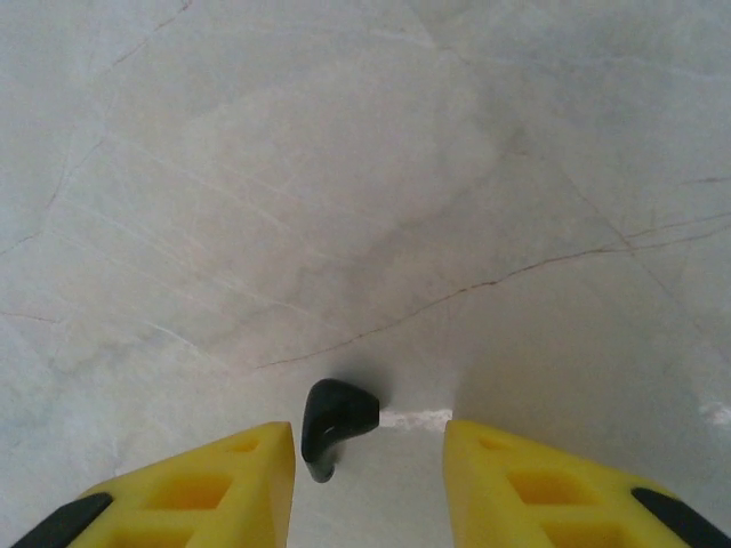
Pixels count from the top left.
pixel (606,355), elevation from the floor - 0.0 inches
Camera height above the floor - 3.2 inches
